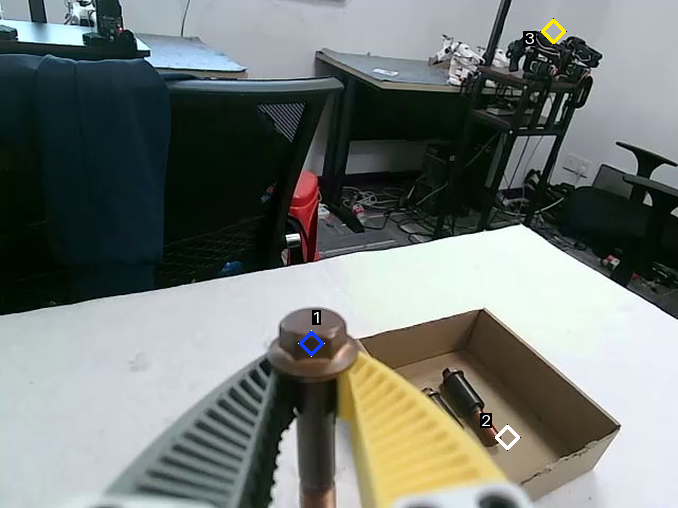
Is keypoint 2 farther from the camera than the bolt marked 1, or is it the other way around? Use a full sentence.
Given keypoint 2 and the bolt marked 1, the farther one from the lens is keypoint 2.
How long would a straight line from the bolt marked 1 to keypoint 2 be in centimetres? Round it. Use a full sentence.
The distance from the bolt marked 1 to keypoint 2 is 33cm.
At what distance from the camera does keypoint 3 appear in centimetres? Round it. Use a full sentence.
The camera sees keypoint 3 at a depth of 248cm.
